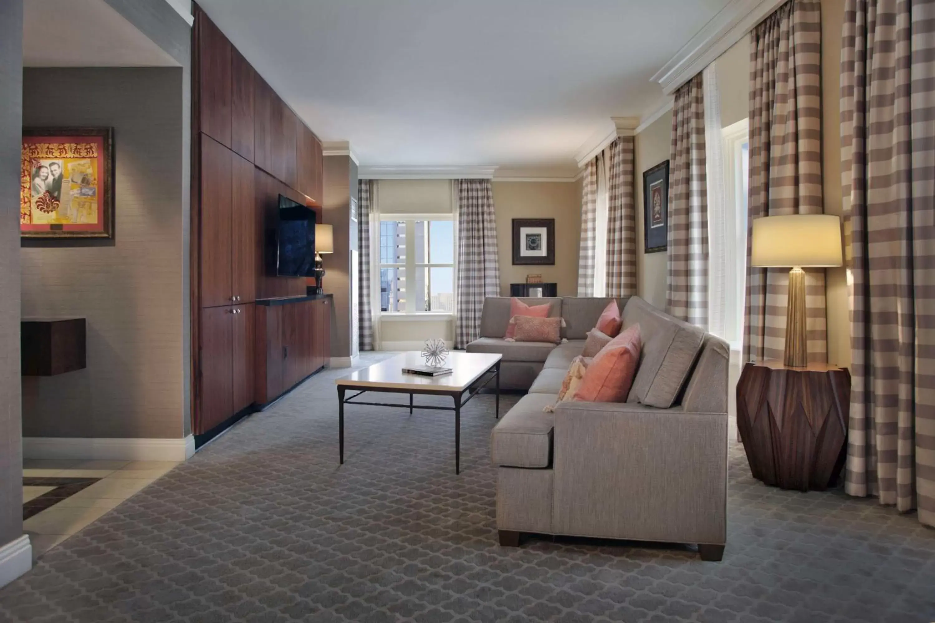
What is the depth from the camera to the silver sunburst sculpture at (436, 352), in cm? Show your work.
Edge pixels: (435, 339), (435, 367)
Real size across the line of sight ≈ 19.2 cm
Size in the image = 367 - 339 = 28 px
Focal length ≈ 550 px
Depth = focal length · real size / size in the image = 550 · 19.2 / 28 = 377.1 cm
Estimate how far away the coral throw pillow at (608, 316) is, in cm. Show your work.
Edge pixels: (616, 300), (598, 331)
Real size across the line of sight ≈ 27.5 cm
Size in the image = √((616 - 598)² + (331 - 300)²) = 36 px
Depth = focal length · real size / size in the image = 550 · 27.5 / 36 = 420.1 cm
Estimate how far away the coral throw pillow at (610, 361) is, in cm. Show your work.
Edge pixels: (634, 324), (599, 402)
Real size across the line of sight ≈ 35.4 cm
Size in the image = √((634 - 599)² + (402 - 324)²) = 85 px
Depth = focal length · real size / size in the image = 550 · 35.4 / 85 = 229.1 cm
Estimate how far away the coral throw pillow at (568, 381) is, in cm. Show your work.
Edge pixels: (585, 357), (553, 412)
Real size across the line of sight ≈ 30.7 cm
Size in the image = √((585 - 553)² + (412 - 357)²) = 64 px
Depth = focal length · real size / size in the image = 550 · 30.7 / 64 = 263.8 cm
